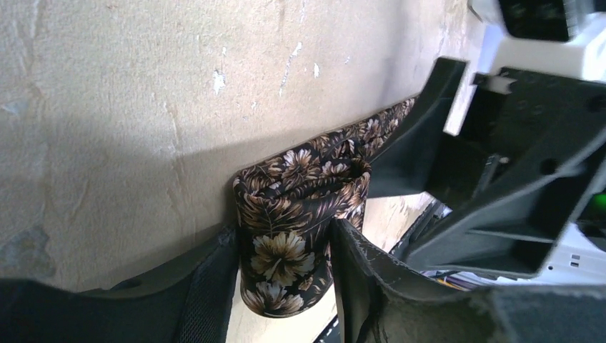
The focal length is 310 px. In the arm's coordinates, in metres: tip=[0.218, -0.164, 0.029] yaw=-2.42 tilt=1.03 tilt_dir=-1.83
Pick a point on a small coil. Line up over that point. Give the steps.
Small coil: pixel (286, 250)
Where the gripper would land: (291, 226)
Error right in the picture ≈ -0.014 m
Error up in the picture ≈ -0.004 m
Picture right, in the arm's axes = (cos(yaw), sin(yaw)) = (cos(-2.42), sin(-2.42)) = (-0.751, -0.661)
Picture up, in the arm's axes = (-sin(yaw), cos(yaw)) = (0.661, -0.751)
Move = error right × picture right + error up × picture up = -0.014 × (-0.751, -0.661) + (-0.004) × (0.661, -0.751) = (0.008, 0.012) m
Target = tip + move = (0.218, -0.164) + (0.008, 0.012) = (0.226, -0.152) m
Distance to move = √(0.008² + 0.012²) = 0.014 m
Lined up to begin with (within 0.02 m)? 0.014 < 0.02, so yes
